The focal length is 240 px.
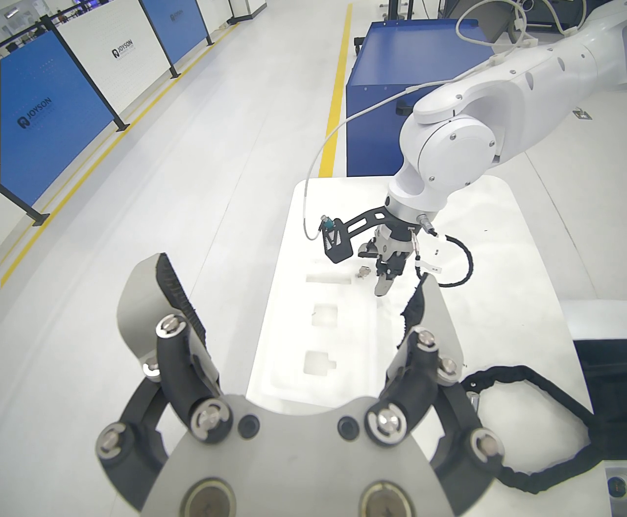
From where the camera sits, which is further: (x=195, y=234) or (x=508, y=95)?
(x=195, y=234)

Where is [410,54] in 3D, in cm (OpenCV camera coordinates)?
(33.7, -63.5, 67.4)

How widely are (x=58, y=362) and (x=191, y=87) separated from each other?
352.7 centimetres

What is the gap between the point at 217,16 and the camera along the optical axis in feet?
13.753

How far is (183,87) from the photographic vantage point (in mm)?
3134

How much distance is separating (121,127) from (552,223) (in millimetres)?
4165

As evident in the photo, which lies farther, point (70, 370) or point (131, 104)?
point (131, 104)

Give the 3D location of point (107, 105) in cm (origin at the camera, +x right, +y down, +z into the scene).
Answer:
(-223.9, -182.2, 253.8)

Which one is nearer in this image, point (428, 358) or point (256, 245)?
point (428, 358)

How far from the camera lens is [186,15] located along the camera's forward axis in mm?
3467

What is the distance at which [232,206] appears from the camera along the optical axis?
1642 mm

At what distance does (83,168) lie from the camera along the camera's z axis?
2389 millimetres

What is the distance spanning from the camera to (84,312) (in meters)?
1.354

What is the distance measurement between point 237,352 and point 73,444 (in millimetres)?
874

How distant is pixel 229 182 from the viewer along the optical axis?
1.798 meters

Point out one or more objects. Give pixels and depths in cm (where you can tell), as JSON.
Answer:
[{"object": "chain", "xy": [364, 271]}, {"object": "foam tray", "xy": [294, 353], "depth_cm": 43.4}]

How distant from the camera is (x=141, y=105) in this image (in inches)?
120.08

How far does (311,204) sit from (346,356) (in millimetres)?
437
